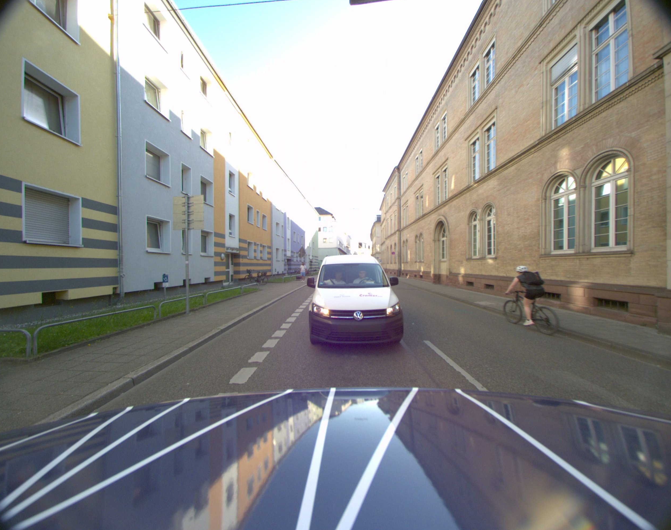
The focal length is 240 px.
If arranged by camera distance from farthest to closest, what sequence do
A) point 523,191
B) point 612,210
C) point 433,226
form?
point 433,226 > point 523,191 > point 612,210

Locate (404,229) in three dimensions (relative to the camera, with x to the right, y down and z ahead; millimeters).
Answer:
(8226, -4221, 28964)

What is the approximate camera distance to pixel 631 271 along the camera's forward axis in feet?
19.8

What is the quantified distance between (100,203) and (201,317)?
4543mm

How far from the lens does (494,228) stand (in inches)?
472

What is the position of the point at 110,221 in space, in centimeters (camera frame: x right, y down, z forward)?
(-704, -136, 756)

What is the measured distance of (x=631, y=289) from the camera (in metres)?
6.05

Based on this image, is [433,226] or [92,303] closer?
[92,303]

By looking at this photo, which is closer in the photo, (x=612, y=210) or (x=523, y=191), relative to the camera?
(x=612, y=210)

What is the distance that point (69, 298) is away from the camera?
20.8ft

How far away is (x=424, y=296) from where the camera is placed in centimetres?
1306

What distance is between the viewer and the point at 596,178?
7122 millimetres

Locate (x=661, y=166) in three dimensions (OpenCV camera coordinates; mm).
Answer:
(7281, -2207, 5503)

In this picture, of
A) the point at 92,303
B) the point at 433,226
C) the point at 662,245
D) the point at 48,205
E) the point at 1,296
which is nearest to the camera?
the point at 1,296

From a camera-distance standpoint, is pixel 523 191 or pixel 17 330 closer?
pixel 17 330

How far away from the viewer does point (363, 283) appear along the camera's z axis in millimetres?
6024

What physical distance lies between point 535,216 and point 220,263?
15138 mm

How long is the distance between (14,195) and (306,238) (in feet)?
119

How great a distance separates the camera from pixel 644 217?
581 cm

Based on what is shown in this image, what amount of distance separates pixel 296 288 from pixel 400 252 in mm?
18426

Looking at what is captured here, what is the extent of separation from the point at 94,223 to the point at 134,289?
8.11 ft

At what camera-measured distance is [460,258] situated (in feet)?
49.2

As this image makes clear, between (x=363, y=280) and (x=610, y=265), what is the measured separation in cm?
664
